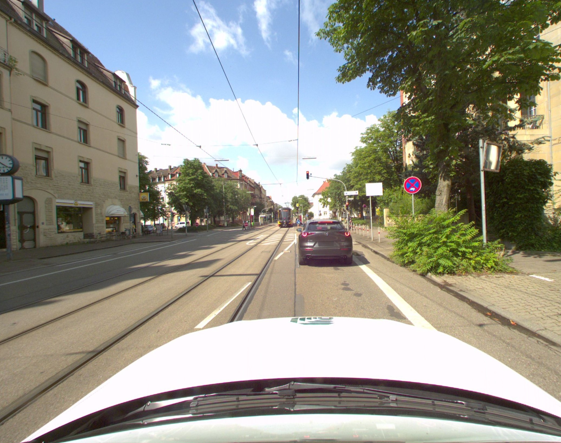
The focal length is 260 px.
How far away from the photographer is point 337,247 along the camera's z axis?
8.02 meters

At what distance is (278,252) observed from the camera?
12.2 metres

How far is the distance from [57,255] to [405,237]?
18.9 metres

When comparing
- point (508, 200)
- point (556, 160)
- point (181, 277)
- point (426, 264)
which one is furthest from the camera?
point (556, 160)

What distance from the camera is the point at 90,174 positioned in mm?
25539

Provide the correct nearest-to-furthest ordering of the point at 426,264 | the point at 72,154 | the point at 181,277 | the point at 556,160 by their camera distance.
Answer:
the point at 426,264 → the point at 181,277 → the point at 556,160 → the point at 72,154

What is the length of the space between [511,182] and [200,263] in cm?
1119

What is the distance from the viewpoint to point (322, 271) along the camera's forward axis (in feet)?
25.3

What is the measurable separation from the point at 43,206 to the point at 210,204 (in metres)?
30.5

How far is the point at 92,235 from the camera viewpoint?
2542 cm

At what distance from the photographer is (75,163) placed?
24.0 metres

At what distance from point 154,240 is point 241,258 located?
19369 millimetres

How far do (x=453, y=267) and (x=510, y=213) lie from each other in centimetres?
437

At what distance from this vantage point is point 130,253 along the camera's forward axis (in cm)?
1708

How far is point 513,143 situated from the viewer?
11.6m

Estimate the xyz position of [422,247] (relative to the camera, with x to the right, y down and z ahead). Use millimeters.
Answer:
(4021, 724, 6984)

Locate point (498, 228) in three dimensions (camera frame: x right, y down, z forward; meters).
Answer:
(8.22, 0.25, 9.02)

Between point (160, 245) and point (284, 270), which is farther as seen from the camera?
point (160, 245)

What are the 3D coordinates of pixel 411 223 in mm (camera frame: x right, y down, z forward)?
(4585, 82, 8685)

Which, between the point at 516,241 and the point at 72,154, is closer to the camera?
the point at 516,241

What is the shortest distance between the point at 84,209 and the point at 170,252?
15.5 metres

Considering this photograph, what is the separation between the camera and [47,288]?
760 centimetres

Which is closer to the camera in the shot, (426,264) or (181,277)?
(426,264)
